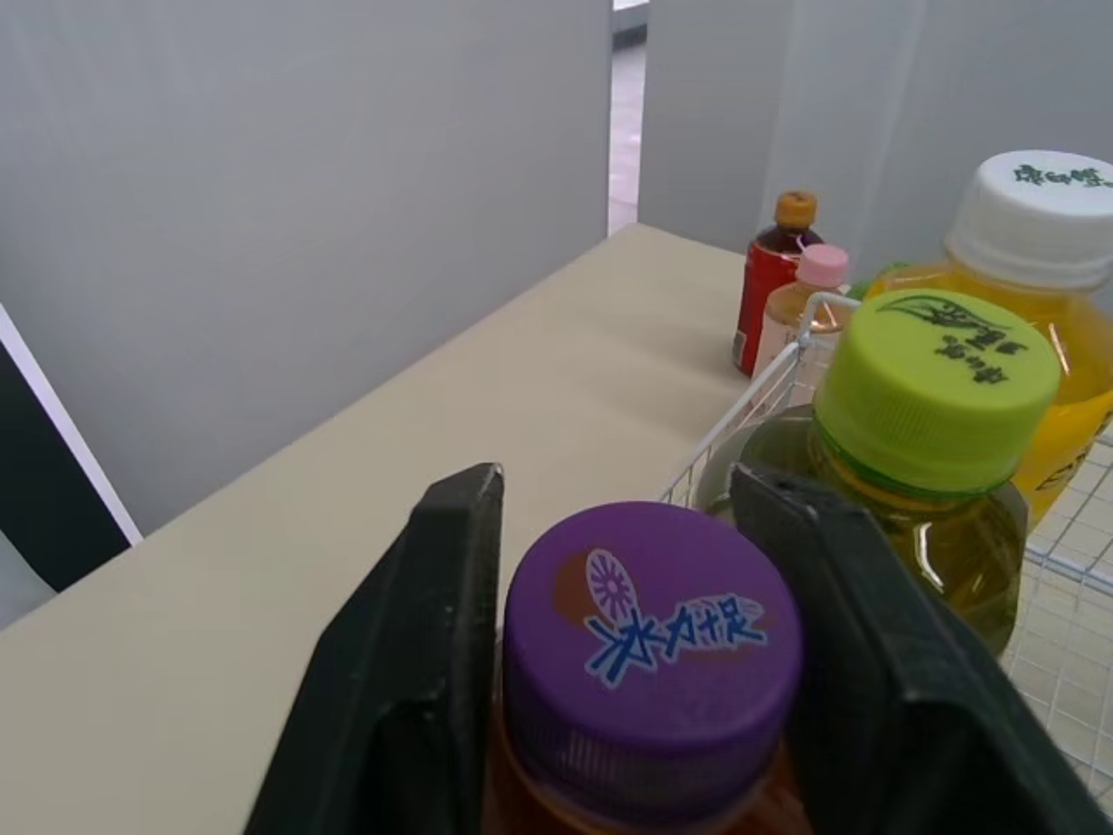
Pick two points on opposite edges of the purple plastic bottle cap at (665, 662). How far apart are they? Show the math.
Actual size ≈ 2.9 cm
Edge pixels: (505, 662), (800, 662)
Size in pixels = 800 − 505 = 295 px
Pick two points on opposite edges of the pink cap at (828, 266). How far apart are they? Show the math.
Actual size ≈ 2.9 cm
Edge pixels: (800, 261), (846, 270)
Size in pixels = √((846 − 800)² + (270 − 261)²) = 47 px
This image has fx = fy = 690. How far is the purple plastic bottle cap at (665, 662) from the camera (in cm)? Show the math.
Distance from the camera = focal length × actual size / size in pixels = 690 × 2.9 / 295 = 6.8 cm
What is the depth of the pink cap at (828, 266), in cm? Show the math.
Distance from the camera = focal length × actual size / size in pixels = 690 × 2.9 / 47 = 42.6 cm
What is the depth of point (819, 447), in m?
0.100
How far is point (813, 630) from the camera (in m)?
0.070
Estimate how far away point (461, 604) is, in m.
0.064
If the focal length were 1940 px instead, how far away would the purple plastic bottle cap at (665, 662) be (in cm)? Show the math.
Distance from the camera = focal length × actual size / size in pixels = 1940 × 2.9 / 295 = 19.1 cm
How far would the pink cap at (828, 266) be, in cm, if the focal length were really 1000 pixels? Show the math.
Distance from the camera = focal length × actual size / size in pixels = 1000 × 2.9 / 47 = 61.7 cm
